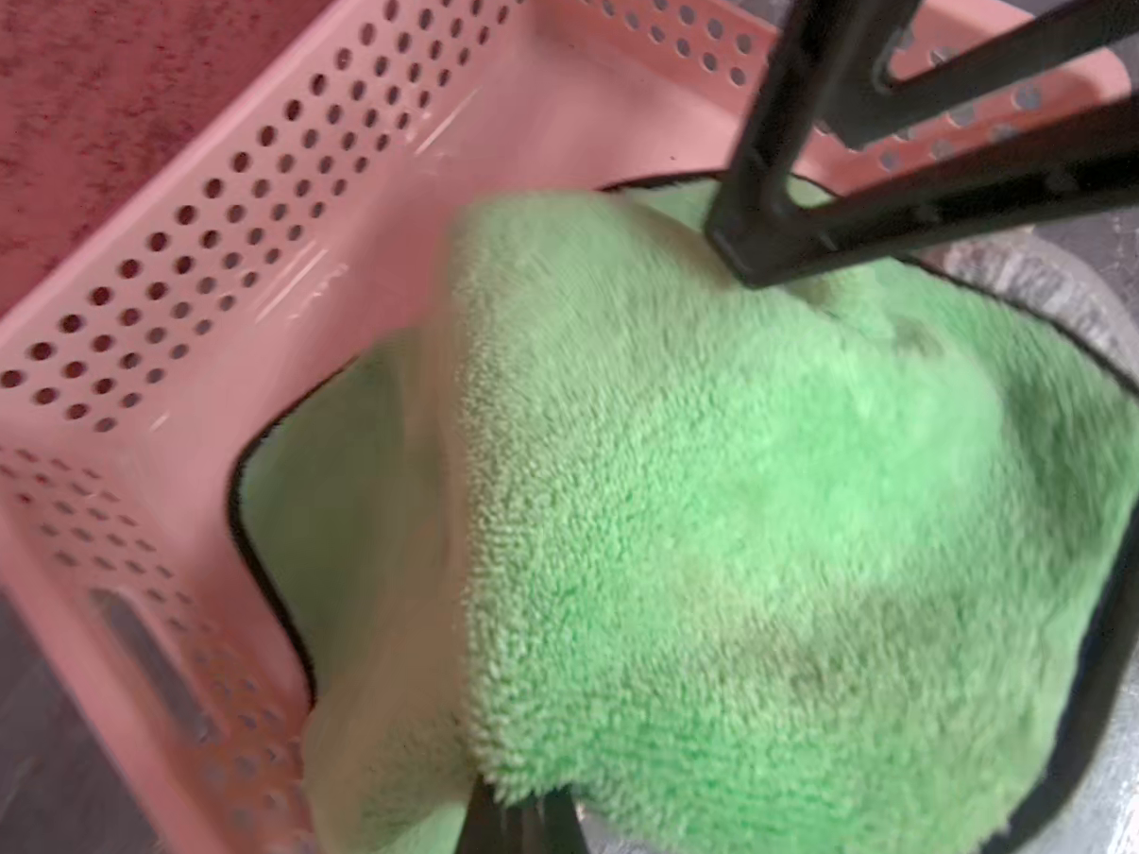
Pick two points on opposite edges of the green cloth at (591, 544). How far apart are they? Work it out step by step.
Physical span ≈ 27.7 cm
Endpoints: (255, 553), (1125, 531)
Span in pixels = √((1125 − 255)² + (553 − 531)²) = 870 px
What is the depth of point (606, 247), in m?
0.141
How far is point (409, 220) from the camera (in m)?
0.316
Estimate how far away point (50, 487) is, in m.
0.245
